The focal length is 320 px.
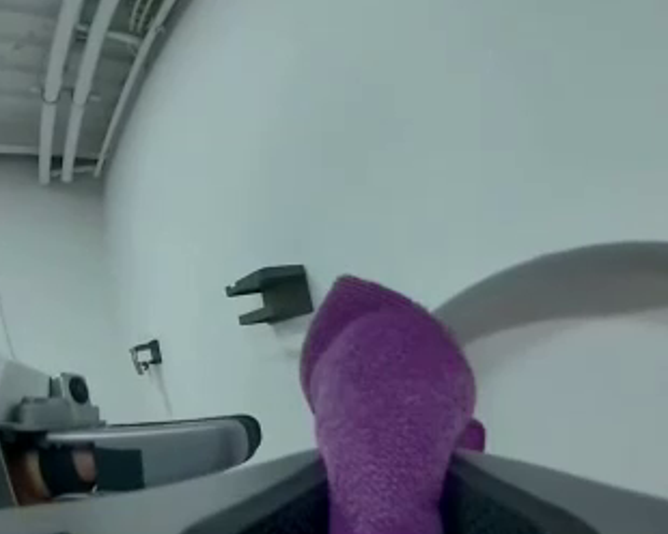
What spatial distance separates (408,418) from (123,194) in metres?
2.093

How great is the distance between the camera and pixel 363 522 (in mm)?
71

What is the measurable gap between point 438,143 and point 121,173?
78.24 inches

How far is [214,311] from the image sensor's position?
0.930 metres

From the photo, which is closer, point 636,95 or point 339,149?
point 636,95

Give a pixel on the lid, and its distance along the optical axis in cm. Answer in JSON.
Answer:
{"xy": [660, 386], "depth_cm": 11.1}

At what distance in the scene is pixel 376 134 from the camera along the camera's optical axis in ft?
1.694

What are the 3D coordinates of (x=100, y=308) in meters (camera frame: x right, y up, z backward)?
(-1.631, -0.264, -2.066)

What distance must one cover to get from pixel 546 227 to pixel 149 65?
1.950m

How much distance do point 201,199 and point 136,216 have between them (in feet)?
2.607

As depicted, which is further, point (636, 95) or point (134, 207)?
point (134, 207)

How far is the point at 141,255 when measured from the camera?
4.826 ft

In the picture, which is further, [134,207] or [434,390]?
[134,207]

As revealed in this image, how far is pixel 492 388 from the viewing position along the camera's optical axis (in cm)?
17.5

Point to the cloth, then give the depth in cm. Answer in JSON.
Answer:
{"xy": [384, 453], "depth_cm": 7.8}

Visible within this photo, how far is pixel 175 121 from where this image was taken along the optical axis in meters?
1.152

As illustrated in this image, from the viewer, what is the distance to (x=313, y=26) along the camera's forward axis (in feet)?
2.053

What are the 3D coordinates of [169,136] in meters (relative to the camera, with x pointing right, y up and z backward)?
(-0.645, 0.504, -1.192)

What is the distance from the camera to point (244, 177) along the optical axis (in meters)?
0.794
